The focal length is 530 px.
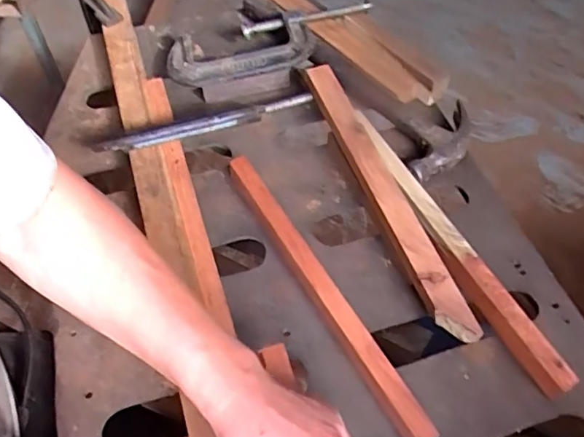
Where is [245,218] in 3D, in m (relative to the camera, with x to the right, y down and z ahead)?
(-0.052, 0.000, 0.598)

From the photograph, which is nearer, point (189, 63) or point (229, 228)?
point (229, 228)

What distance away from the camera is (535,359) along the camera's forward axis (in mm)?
484

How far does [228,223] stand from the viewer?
597mm

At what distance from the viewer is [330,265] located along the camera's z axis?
0.58 meters

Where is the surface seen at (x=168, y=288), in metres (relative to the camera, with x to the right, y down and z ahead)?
(-0.089, 0.050, 0.383)

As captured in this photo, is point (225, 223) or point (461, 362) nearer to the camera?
point (461, 362)

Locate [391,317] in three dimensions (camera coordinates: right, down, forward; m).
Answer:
(0.099, 0.099, 0.529)

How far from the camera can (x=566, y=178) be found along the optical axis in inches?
72.18

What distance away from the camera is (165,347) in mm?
369

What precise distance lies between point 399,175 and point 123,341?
347mm

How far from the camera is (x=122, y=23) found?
72.1 cm

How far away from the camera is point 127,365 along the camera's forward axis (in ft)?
1.64

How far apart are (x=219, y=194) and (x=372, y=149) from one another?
183mm

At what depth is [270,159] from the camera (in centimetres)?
64.9

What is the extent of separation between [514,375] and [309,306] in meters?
0.20

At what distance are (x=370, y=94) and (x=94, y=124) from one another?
1.184ft

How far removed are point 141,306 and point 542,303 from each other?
0.40 metres

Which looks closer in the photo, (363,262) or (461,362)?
(461,362)

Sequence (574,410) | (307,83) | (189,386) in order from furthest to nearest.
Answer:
1. (307,83)
2. (574,410)
3. (189,386)

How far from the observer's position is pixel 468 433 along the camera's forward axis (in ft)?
1.56

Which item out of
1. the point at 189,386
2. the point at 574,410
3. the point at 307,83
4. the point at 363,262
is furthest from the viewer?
the point at 307,83

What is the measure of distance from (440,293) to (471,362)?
0.07 m
